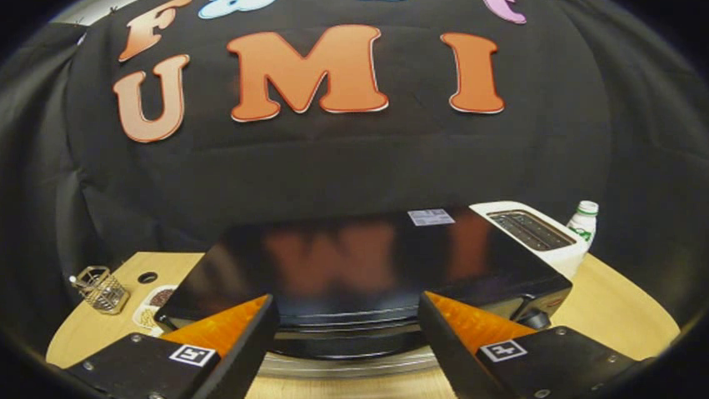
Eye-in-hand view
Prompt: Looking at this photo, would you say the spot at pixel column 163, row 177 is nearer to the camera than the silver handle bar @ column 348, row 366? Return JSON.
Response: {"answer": false}

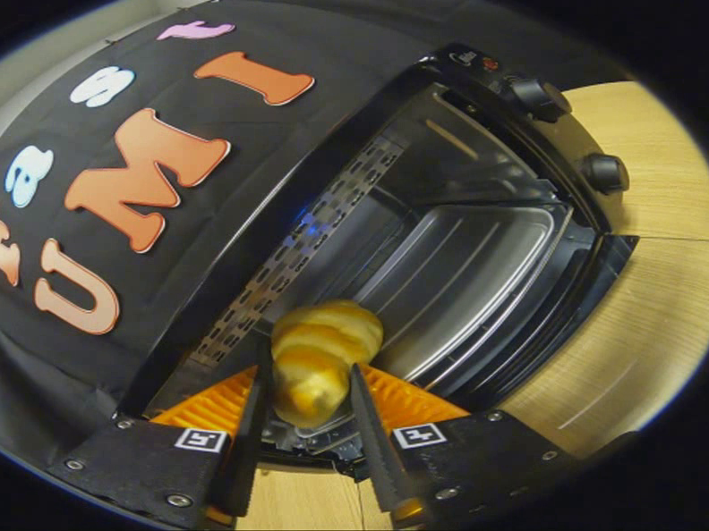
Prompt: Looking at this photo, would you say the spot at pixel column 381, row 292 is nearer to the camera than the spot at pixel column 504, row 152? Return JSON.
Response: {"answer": false}

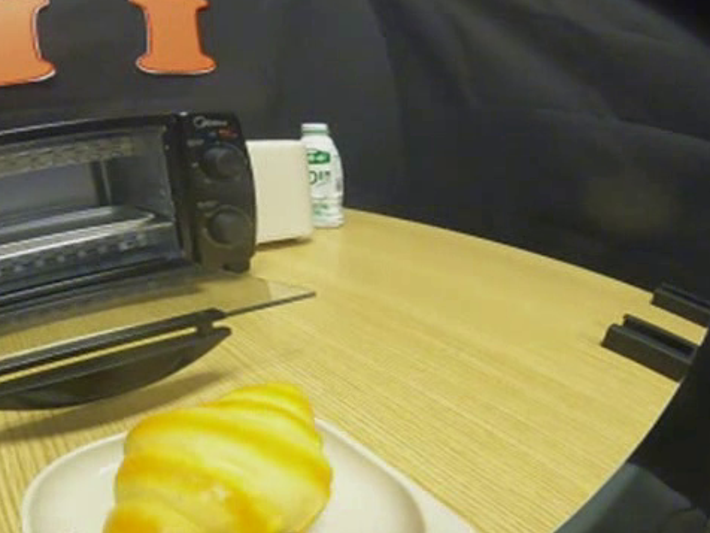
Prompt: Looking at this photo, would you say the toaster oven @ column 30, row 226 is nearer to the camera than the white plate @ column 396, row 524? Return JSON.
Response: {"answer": false}

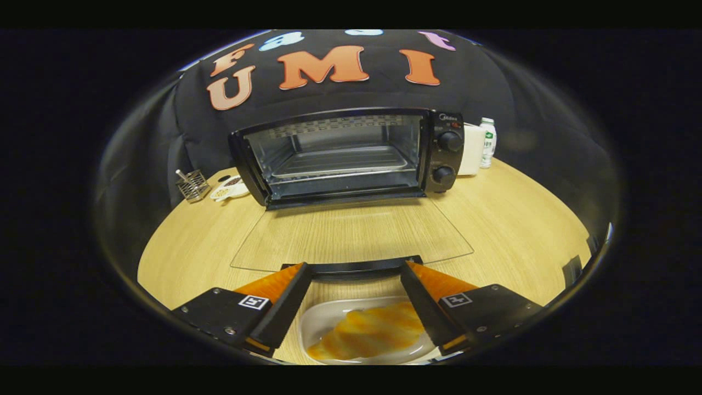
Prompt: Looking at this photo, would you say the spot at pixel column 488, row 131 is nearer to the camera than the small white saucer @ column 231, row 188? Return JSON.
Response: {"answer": true}

